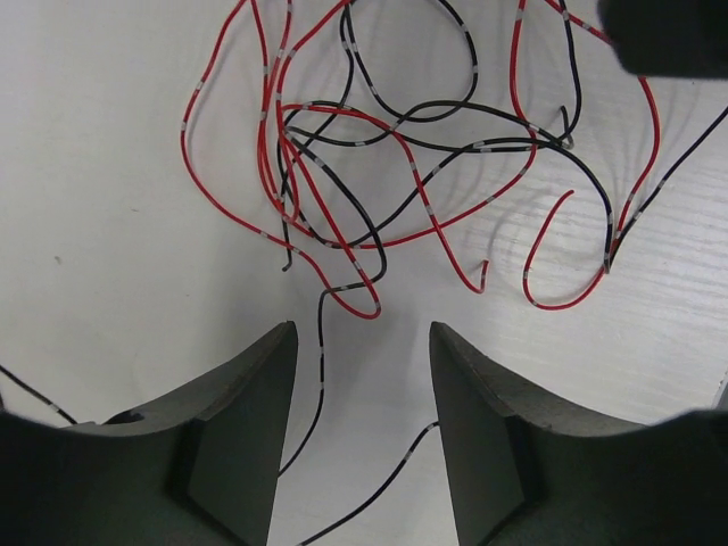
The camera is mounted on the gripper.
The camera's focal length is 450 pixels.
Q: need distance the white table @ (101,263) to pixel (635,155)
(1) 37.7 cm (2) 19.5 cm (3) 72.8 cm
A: 2
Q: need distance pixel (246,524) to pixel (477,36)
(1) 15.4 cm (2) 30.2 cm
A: 1
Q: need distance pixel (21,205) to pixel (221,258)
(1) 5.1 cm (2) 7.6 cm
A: 2
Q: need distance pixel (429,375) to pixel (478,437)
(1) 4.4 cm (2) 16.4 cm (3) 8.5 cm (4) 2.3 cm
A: 3
